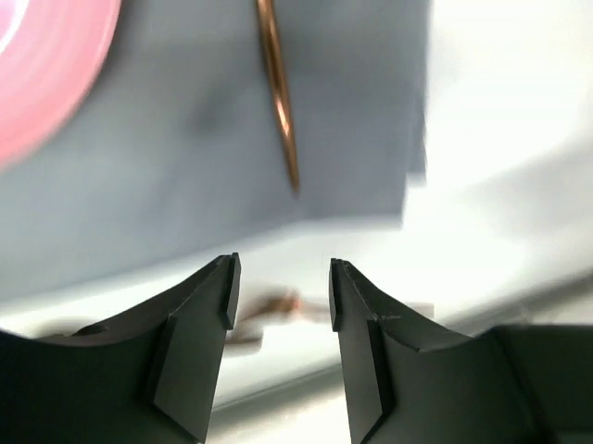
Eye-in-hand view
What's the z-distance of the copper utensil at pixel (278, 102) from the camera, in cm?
Roughly 18.3 centimeters.
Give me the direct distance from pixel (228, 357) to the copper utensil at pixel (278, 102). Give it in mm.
Straight line: 216 millimeters.
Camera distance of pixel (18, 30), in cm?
Its depth is about 13.7 centimeters.
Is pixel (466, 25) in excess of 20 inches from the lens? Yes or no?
no
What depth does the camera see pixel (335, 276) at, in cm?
Pixel (335, 276) sits about 13.8 centimeters away.
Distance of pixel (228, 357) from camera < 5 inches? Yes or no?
no
